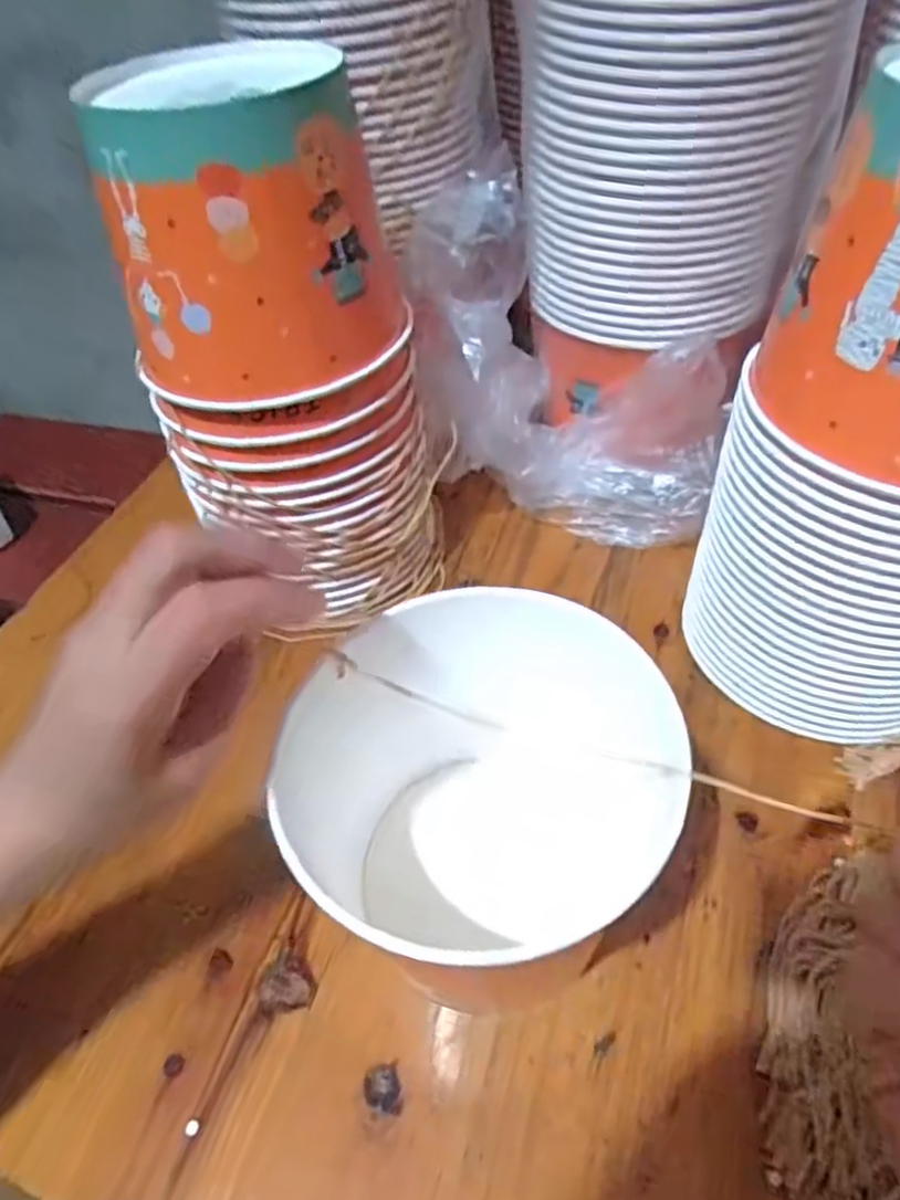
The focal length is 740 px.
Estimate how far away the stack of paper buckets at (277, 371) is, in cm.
45.6
